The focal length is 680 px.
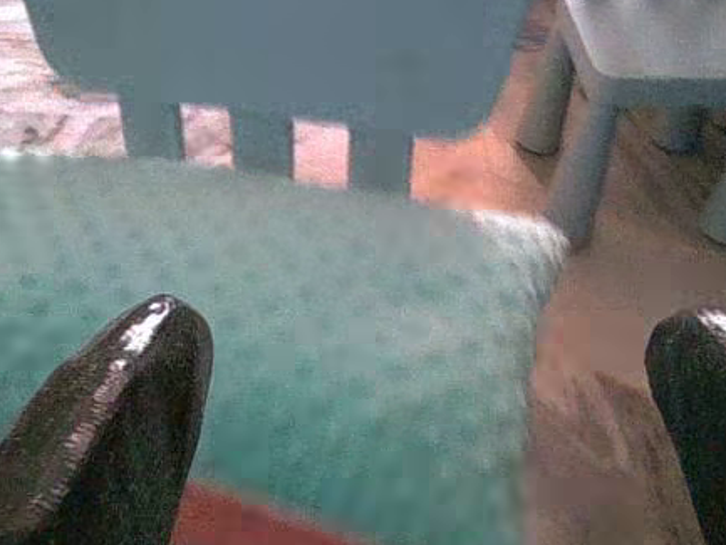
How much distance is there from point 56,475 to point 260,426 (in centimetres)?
27.2

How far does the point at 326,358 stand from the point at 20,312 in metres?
0.168

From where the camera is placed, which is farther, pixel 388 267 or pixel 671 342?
pixel 388 267

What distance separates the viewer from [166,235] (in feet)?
1.314

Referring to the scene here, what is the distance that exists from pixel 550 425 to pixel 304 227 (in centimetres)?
59.5

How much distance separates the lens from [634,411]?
2.946 ft

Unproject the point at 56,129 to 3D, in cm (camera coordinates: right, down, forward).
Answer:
(-61.4, -28.6, 137.3)

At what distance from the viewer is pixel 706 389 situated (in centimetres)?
8.6

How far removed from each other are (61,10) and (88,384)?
51.6cm

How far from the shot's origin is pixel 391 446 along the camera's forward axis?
1.047 ft

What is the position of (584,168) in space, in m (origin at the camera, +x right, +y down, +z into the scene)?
(0.333, -0.157, 1.017)

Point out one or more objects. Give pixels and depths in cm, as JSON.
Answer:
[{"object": "pillow", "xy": [242, 341], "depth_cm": 34.4}]

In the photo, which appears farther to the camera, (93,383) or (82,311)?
(82,311)

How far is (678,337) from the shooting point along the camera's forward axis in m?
0.094

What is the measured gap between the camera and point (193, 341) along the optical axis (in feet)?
0.307

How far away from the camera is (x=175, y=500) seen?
0.294 ft

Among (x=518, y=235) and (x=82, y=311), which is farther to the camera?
(x=518, y=235)

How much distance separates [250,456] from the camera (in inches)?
12.86
